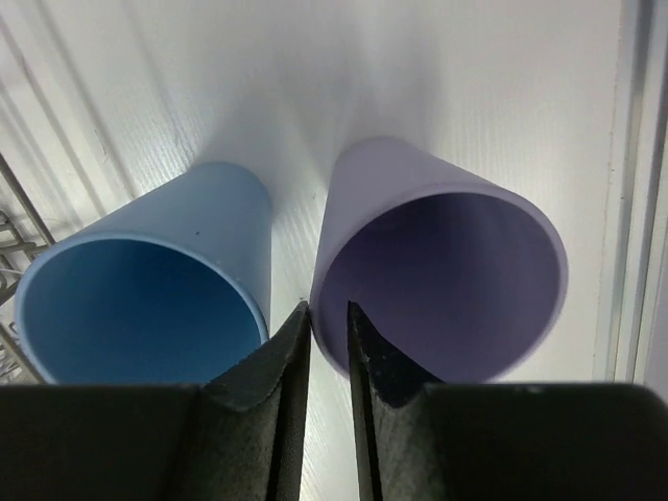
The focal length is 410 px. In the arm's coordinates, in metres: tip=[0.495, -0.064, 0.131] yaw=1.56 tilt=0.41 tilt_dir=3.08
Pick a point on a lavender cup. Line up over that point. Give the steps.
Lavender cup: pixel (449, 282)
Where the gripper would land: (326, 308)
Gap right in the picture ≈ 0.059 m
Gap up in the picture ≈ -0.015 m (as if seen from straight overhead; perspective puts the point's pixel above the landing spot)
Picture right, in the arm's axes = (cos(yaw), sin(yaw)) = (cos(1.56), sin(1.56)) = (0.011, 1.000)
Picture up, in the arm's axes = (-sin(yaw), cos(yaw)) = (-1.000, 0.011)
Move = gap right × picture right + gap up × picture up = 0.059 × (0.011, 1.000) + (-0.015) × (-1.000, 0.011) = (0.016, 0.059) m
Goal = tip + move = (0.495, -0.064) + (0.016, 0.059) = (0.511, -0.005) m
Length of the move = √(0.016² + 0.059²) = 0.061 m
Already lined up (within 0.02 m)? 0.061 ≥ 0.02, so no
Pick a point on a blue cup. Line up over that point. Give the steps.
Blue cup: pixel (146, 303)
Where the gripper would land: (326, 308)
Gap right in the picture ≈ -0.089 m
Gap up in the picture ≈ -0.028 m
Picture right, in the arm's axes = (cos(yaw), sin(yaw)) = (cos(1.56), sin(1.56)) = (0.011, 1.000)
Picture up, in the arm's axes = (-sin(yaw), cos(yaw)) = (-1.000, 0.011)
Move = gap right × picture right + gap up × picture up = -0.089 × (0.011, 1.000) + (-0.028) × (-1.000, 0.011) = (0.027, -0.089) m
Goal = tip + move = (0.495, -0.064) + (0.027, -0.089) = (0.522, -0.153) m
Length of the move = √(0.027² + (-0.089)²) = 0.093 m
Already lined up (within 0.02 m)? 0.093 ≥ 0.02, so no
